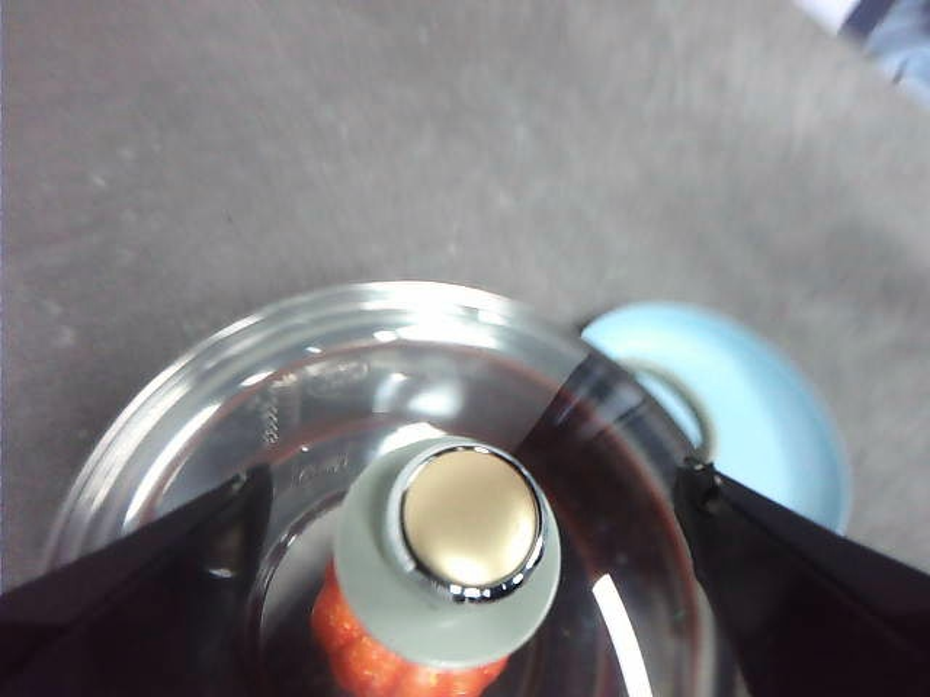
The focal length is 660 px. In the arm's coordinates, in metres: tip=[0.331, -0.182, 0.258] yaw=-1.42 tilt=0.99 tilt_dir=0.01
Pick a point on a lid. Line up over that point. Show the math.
Lid: pixel (472, 536)
Where the gripper would land: (438, 558)
Offset right in the picture ≈ 0.009 m
Offset up in the picture ≈ 0.006 m
Picture right, in the arm's axes = (cos(yaw), sin(yaw)) = (cos(-1.42), sin(-1.42)) = (0.150, -0.989)
Picture up, in the arm's axes = (-sin(yaw), cos(yaw)) = (0.989, 0.150)
Move = offset right · picture right + offset up · picture up = 0.009 · (0.150, -0.989) + 0.006 · (0.989, 0.150) = (0.007, -0.008) m
Goal = tip + move = (0.331, -0.182) + (0.007, -0.008) = (0.338, -0.190) m
Distance to move = √(0.007² + (-0.008)²) = 0.011 m
Lined up already (within 0.02 m)? 0.011 < 0.02, so yes
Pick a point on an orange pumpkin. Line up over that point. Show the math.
Orange pumpkin: pixel (346, 654)
Where the gripper would land: (438, 558)
Offset right in the picture ≈ -0.020 m
Offset up in the picture ≈ -0.015 m
Picture right, in the arm's axes = (cos(yaw), sin(yaw)) = (cos(-1.42), sin(-1.42)) = (0.150, -0.989)
Picture up, in the arm's axes = (-sin(yaw), cos(yaw)) = (0.989, 0.150)
Move = offset right · picture right + offset up · picture up = -0.020 · (0.150, -0.989) + (-0.015) · (0.989, 0.150) = (-0.018, 0.018) m
Goal = tip + move = (0.331, -0.182) + (-0.018, 0.018) = (0.313, -0.164) m
Distance to move = √((-0.018)² + 0.018²) = 0.025 m
Lined up already (within 0.02 m)? 0.025 ≥ 0.02, so no
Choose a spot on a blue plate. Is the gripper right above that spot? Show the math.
Blue plate: pixel (744, 405)
Where the gripper would land: (438, 558)
Offset right in the picture ≈ 0.241 m
Offset up in the picture ≈ 0.180 m
Picture right, in the arm's axes = (cos(yaw), sin(yaw)) = (cos(-1.42), sin(-1.42)) = (0.150, -0.989)
Picture up, in the arm's axes = (-sin(yaw), cos(yaw)) = (0.989, 0.150)
Move = offset right · picture right + offset up · picture up = 0.241 · (0.150, -0.989) + 0.180 · (0.989, 0.150) = (0.214, -0.211) m
Goal = tip + move = (0.331, -0.182) + (0.214, -0.211) = (0.545, -0.393) m
Distance to move = √(0.214² + (-0.211)²) = 0.301 m
Lined up (within 0.02 m)? 0.301 ≥ 0.02, so no
